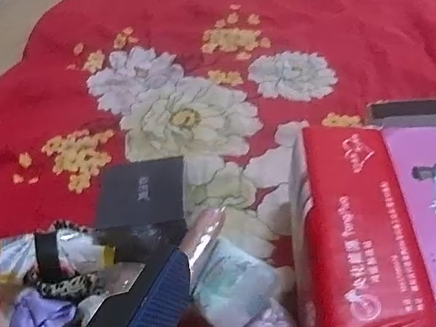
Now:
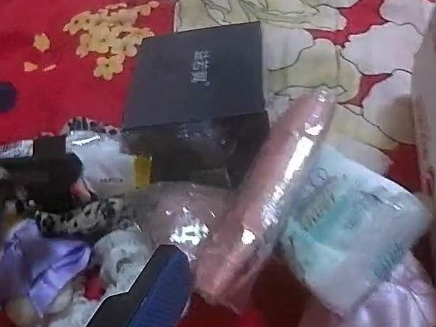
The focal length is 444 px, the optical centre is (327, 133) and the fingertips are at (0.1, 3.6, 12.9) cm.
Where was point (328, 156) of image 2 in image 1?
[223, 245]
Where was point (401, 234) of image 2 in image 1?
[262, 289]
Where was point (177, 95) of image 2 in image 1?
[129, 207]
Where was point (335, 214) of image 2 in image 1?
[223, 278]
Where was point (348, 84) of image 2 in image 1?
[247, 196]
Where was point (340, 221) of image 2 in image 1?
[224, 281]
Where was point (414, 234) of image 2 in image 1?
[275, 289]
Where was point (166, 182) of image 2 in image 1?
[124, 263]
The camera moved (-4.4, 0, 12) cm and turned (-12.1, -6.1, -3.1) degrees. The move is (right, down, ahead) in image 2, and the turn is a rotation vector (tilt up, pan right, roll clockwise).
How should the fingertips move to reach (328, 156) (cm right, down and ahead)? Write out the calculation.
Same point in image 1: (223, 245)
Lens distortion: too large to triangulate
Depth by eye: about 19.4 cm
Right of the camera = (x - centre x) * depth / focal length = (328 - 327) * 19.4 / 444 = 0.0 cm
Down from the camera = (y - centre y) * depth / focal length = (156 - 133) * 19.4 / 444 = 1.0 cm
Offset = (right, down, depth) - fingertips = (0.0, 1.0, 19.4) - (0.1, 3.6, 12.9) = (-0.1, -2.6, 6.5) cm
Between the fingers? no
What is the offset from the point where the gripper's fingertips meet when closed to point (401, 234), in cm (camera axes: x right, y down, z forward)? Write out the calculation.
Same point in image 1: (262, 289)
Lens distortion: too large to triangulate
Depth by eye: about 16.2 cm
Right of the camera: about 2.8 cm
Down from the camera: about 3.8 cm
Offset = (right, down, depth) - fingertips = (2.8, 3.8, 16.2) - (0.1, 3.6, 12.9) = (2.7, 0.2, 3.3) cm
Between the fingers? no
